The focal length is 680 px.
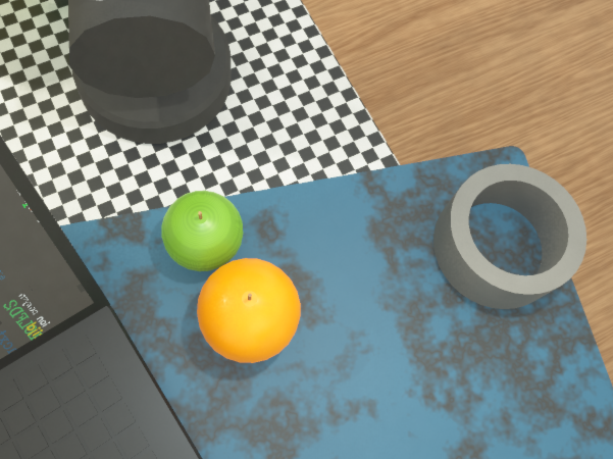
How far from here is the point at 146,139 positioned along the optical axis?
0.55 m

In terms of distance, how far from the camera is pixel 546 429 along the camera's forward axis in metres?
0.52

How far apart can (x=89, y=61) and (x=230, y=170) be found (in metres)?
0.15

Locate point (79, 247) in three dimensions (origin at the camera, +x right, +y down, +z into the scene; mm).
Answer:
(-178, 14, 528)

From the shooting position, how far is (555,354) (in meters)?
0.54

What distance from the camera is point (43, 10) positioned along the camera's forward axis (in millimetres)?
596

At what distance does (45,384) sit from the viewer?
479 mm

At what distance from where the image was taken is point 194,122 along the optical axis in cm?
54.9

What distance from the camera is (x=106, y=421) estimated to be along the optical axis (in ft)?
1.56

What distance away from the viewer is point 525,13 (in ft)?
5.16

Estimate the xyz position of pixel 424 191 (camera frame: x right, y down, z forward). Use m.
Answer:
(0.099, -0.032, 0.571)

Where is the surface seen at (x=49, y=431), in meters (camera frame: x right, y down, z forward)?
(-0.178, 0.140, 0.469)

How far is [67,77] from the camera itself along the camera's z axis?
577 mm
